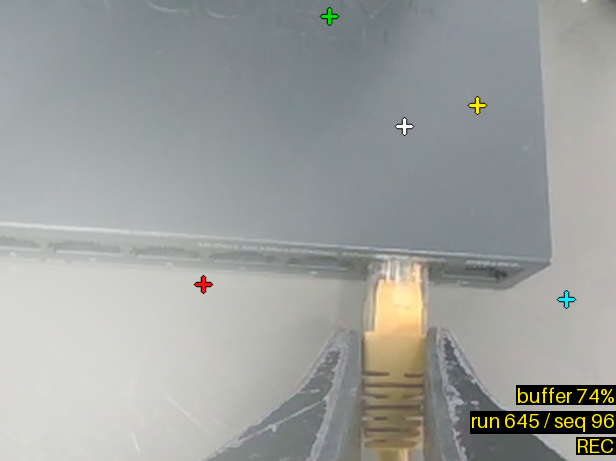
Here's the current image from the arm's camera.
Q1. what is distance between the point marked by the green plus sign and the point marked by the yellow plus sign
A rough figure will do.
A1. 4cm

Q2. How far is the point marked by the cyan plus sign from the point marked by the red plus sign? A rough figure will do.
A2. 8cm

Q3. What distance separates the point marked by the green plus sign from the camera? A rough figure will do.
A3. 15cm

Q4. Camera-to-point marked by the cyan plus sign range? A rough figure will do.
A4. 17cm

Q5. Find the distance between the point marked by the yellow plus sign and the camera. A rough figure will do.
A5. 15cm

